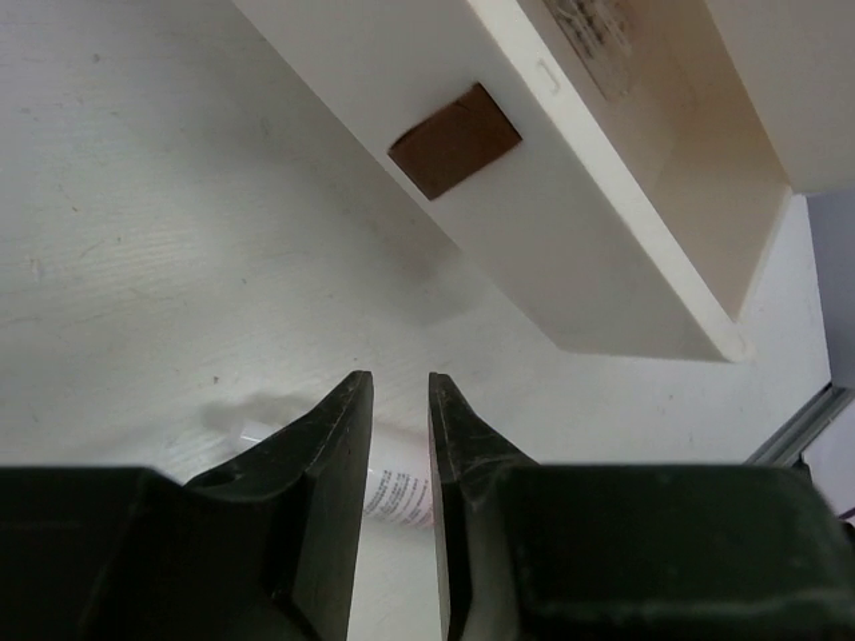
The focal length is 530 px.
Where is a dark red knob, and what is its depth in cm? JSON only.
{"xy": [454, 140], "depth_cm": 14.8}
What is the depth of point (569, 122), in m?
0.137
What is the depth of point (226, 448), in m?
0.232
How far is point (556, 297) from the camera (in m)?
0.202
